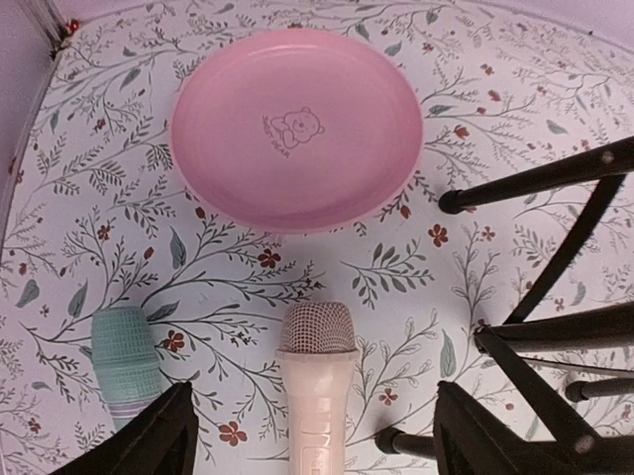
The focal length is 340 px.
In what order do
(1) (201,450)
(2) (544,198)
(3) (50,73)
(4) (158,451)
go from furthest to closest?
(3) (50,73) → (2) (544,198) → (1) (201,450) → (4) (158,451)

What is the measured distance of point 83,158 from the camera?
257 millimetres

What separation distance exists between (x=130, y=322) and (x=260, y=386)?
9.7 centimetres

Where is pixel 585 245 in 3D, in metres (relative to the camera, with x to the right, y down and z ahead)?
(0.258, 0.012, 0.248)

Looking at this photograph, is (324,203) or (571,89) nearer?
(324,203)

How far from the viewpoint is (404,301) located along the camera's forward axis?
230 mm

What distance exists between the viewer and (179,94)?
24.5cm

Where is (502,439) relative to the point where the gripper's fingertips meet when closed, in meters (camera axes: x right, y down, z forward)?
(0.042, -0.005, -0.035)

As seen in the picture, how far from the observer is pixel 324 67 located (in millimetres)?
280

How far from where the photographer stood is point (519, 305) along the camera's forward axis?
0.599ft

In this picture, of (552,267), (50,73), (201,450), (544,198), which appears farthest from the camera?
(50,73)

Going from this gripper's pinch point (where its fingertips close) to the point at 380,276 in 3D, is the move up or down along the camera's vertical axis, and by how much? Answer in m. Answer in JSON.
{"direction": "up", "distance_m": 0.021}

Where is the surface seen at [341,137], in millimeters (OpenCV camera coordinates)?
(22, -77, 263)

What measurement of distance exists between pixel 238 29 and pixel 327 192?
0.714ft

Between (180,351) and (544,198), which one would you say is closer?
(180,351)

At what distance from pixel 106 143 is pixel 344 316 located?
0.255m

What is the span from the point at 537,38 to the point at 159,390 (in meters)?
0.574

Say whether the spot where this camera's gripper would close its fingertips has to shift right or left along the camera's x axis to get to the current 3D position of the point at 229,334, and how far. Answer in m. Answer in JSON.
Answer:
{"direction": "left", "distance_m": 0.058}

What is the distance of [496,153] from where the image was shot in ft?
0.893

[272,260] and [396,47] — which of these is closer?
[272,260]

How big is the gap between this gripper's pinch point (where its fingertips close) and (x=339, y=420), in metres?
0.100

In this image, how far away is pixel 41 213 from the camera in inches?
9.43

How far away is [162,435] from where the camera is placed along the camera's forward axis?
72 millimetres

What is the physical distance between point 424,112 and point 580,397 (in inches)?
11.02

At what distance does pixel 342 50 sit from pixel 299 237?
0.573ft

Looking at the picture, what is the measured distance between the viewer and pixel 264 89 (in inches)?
10.80

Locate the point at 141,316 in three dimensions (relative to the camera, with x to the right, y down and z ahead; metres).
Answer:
(-0.117, 0.056, 0.204)
